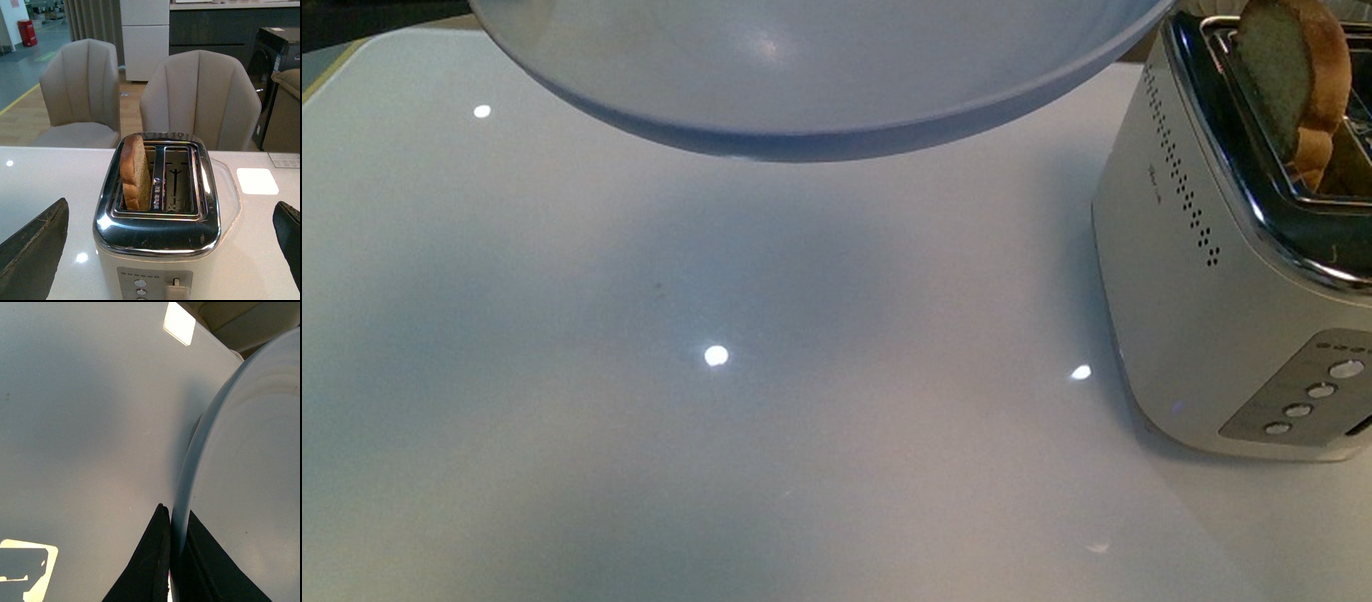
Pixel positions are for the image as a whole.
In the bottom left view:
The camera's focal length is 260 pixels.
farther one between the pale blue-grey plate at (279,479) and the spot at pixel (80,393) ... spot at pixel (80,393)
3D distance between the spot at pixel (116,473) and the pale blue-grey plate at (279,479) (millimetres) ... 316
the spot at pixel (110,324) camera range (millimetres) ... 470
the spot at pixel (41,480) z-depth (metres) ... 0.36
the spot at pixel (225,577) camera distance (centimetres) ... 6
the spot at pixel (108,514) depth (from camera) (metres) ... 0.41
